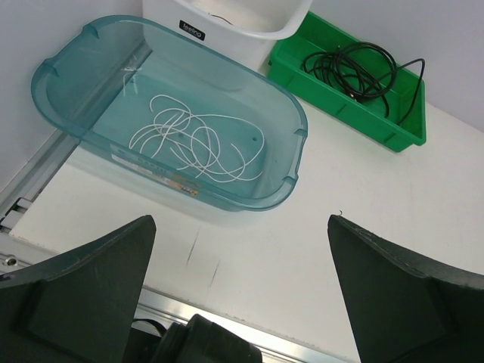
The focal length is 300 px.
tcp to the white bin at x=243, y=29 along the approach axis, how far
I'd say 38.4 centimetres.
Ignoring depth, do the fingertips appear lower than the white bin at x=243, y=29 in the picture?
Yes.
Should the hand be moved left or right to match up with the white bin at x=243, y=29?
Right, I think.
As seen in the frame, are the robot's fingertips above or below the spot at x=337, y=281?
The robot's fingertips appear above the spot at x=337, y=281 in the frame.
